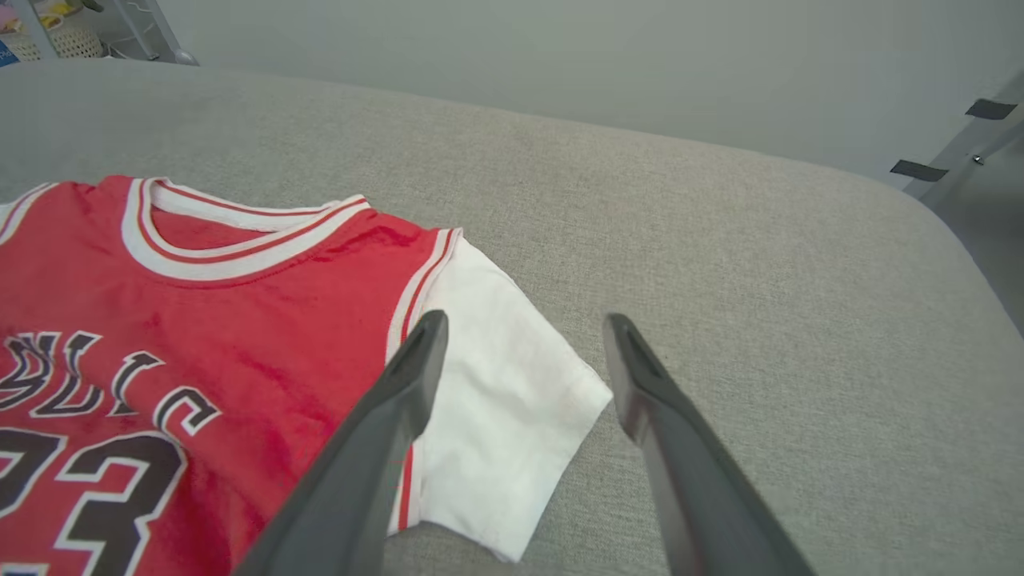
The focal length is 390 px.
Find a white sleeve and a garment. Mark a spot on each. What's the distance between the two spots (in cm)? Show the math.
White sleeve: pixel (524, 397), depth ≈ 19.0 cm
Garment: pixel (208, 314), depth ≈ 20.7 cm
Gap across the image ≈ 17.3 cm
Depth gap = 20.7 - 19.0 = 1.7 cm
Total distance = √(gap across the image² + depth gap²) = √(17.3² + 1.7²) = 17.4 cm
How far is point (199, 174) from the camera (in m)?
0.281
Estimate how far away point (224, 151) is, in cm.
29.9
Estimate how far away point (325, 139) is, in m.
0.315
